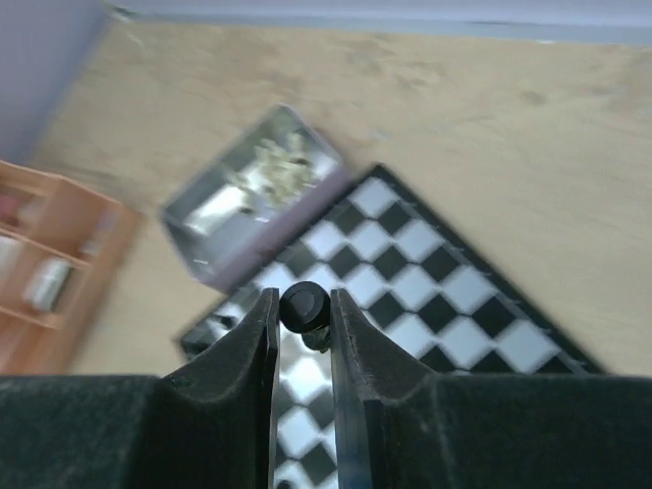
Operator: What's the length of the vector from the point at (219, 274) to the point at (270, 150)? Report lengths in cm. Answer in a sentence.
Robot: The segment joining the point at (219, 274) and the point at (270, 150) has a length of 15.0 centimetres.
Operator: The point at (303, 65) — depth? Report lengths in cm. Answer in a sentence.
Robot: From the lens, the point at (303, 65) is about 55.8 centimetres away.
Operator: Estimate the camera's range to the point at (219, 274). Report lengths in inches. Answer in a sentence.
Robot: The point at (219, 274) has a depth from the camera of 17.2 inches.
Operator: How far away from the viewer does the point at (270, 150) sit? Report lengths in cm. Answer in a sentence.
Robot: From the lens, the point at (270, 150) is about 48.9 centimetres away.
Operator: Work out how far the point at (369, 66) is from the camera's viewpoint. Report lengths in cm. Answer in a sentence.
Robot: The z-distance from the camera to the point at (369, 66) is 52.3 centimetres.
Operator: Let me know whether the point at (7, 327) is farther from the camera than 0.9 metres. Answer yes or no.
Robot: no
